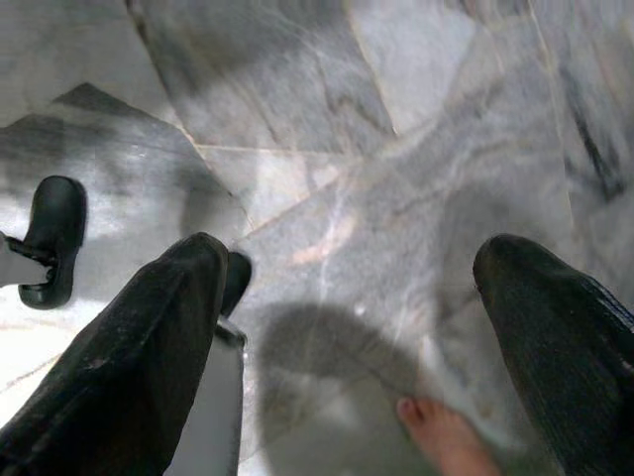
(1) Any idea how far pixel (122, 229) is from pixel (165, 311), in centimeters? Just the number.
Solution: 60.4
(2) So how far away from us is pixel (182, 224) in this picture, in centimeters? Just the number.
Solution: 62.3
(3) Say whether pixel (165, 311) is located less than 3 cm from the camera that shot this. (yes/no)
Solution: No
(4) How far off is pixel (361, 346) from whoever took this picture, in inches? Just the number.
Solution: 27.3
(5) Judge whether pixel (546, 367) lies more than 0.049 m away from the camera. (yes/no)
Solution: Yes
